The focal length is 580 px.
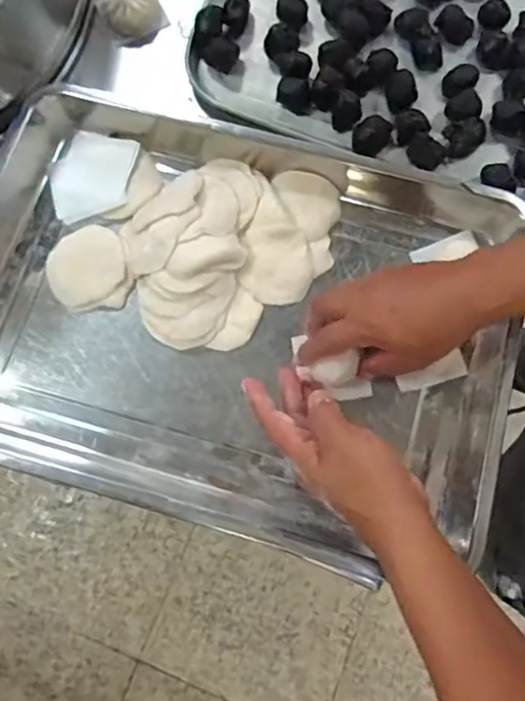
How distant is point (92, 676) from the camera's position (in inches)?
50.32

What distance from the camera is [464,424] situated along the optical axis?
0.52m

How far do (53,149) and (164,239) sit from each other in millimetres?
184

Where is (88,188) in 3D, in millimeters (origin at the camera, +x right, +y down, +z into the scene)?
(-167, -156, 559)

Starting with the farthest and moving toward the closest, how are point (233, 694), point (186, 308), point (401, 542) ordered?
point (233, 694), point (186, 308), point (401, 542)

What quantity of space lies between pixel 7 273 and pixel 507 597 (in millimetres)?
588

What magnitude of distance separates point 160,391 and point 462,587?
29.0cm

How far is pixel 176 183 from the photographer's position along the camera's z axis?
1.788 ft

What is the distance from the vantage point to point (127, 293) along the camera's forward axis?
21.50 inches

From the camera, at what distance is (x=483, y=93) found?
0.55 meters

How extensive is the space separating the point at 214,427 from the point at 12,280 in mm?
236

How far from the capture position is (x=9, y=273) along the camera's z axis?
1.827 ft

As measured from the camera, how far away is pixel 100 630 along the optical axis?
1292 millimetres

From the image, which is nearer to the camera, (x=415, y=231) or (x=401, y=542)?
(x=401, y=542)

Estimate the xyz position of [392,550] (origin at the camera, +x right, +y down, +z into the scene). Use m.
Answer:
(0.085, 0.129, 0.385)

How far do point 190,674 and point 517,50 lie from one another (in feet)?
4.19

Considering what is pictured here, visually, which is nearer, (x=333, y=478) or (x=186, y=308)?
(x=333, y=478)

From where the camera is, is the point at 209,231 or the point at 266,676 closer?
the point at 209,231

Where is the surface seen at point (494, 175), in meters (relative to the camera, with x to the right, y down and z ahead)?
(0.219, -0.166, 0.528)

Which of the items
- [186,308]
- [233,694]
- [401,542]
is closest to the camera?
[401,542]

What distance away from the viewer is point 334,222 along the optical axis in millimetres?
549

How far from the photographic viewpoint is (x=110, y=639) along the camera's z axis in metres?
1.29

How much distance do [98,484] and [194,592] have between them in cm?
94.0
